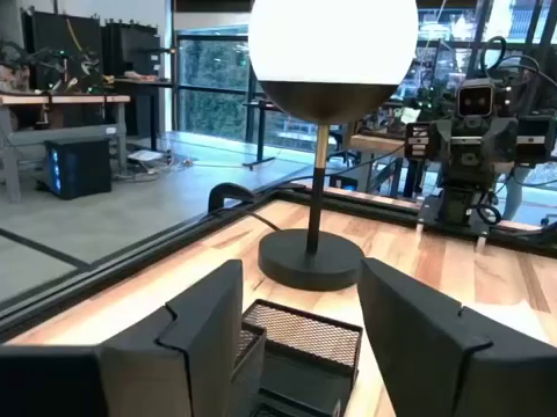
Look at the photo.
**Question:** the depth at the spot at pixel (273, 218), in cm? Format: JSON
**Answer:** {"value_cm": 72.6}

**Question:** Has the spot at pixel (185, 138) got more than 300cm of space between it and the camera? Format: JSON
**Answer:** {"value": true}

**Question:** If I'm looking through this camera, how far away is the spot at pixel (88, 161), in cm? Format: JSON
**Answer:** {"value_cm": 310.9}

